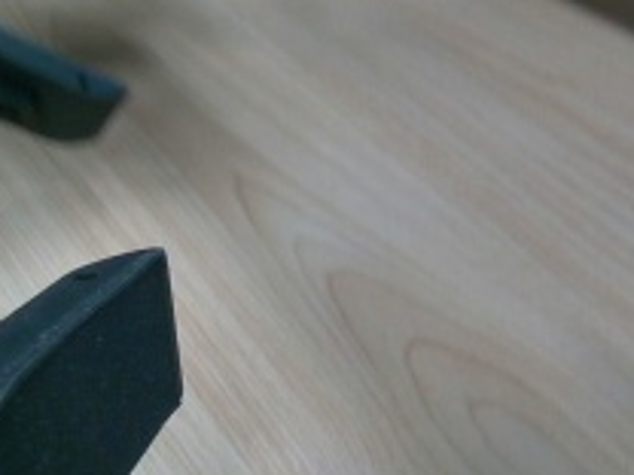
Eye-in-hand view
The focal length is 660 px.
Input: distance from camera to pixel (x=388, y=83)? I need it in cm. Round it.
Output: 39
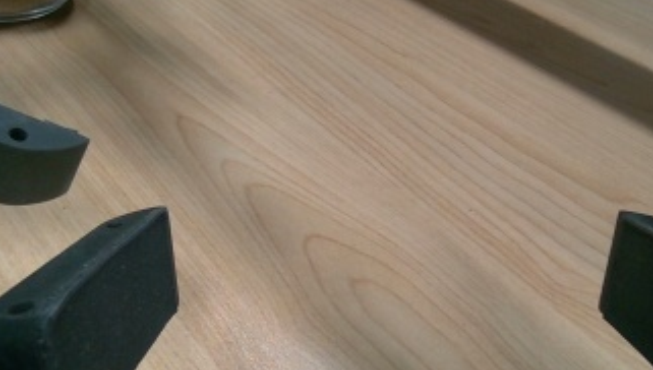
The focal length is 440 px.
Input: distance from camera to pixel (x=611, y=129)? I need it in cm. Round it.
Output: 37
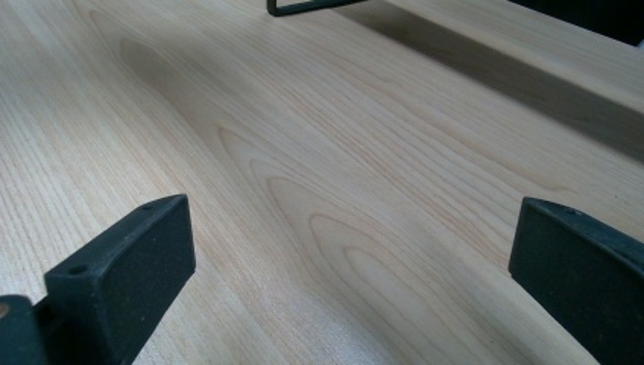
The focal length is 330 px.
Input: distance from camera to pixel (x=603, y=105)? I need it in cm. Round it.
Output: 42
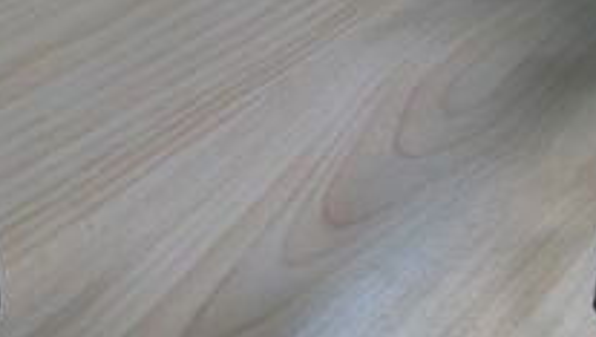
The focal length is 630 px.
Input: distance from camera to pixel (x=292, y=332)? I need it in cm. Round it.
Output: 22
